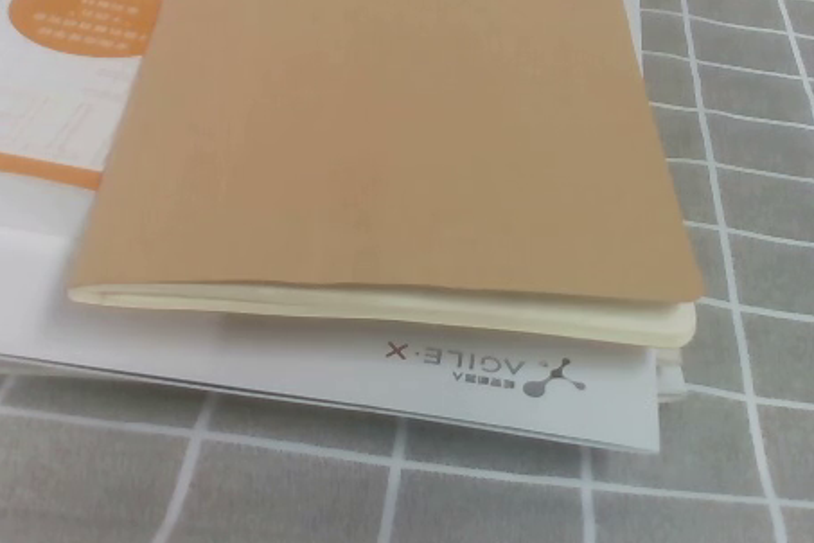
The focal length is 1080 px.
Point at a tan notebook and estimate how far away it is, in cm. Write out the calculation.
Position in the image: (389, 108)
Edge pixels: (133, 87), (658, 137)
Span in the image = sqrt((658 - 133)^2 + (137 - 87)^2) = 527 px
True span: about 13.9 cm
Distance = focal length * true span / span in the image = 1080 * 13.9 / 527 = 28.5 cm
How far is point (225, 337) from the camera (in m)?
0.26
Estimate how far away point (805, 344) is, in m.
0.33
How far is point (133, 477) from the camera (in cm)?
25.3
